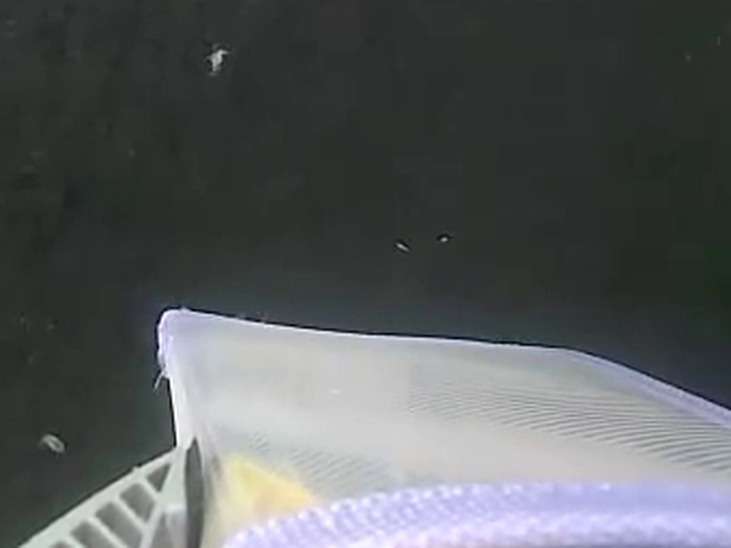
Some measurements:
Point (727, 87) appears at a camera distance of 0.320 m.
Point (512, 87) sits 0.308 m from the camera.
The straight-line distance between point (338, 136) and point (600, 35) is 0.089 m.
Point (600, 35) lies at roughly 0.315 m from the camera.
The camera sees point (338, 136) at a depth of 0.296 m.
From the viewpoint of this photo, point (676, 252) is 0.311 m away.
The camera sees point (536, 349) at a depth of 0.295 m.
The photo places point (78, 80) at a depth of 0.285 m.
